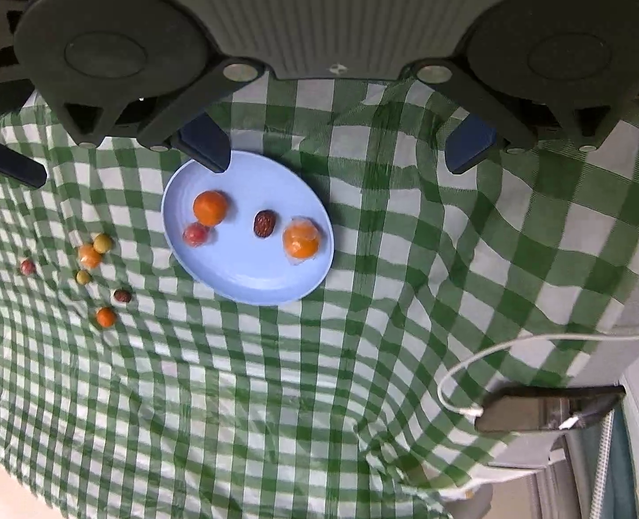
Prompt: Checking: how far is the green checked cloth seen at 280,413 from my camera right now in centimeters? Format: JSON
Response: {"answer_cm": 56.1}

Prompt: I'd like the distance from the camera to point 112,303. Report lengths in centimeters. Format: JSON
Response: {"answer_cm": 49.5}

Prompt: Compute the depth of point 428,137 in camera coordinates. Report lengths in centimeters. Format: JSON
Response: {"answer_cm": 23.1}

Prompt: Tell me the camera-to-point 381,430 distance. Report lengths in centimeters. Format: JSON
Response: {"answer_cm": 48.5}

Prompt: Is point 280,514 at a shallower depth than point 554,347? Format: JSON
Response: {"answer": false}

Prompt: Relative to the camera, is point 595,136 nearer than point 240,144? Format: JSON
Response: {"answer": true}

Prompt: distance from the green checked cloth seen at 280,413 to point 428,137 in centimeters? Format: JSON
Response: {"answer_cm": 52.5}

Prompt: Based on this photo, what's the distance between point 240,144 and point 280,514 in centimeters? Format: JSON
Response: {"answer_cm": 60.4}

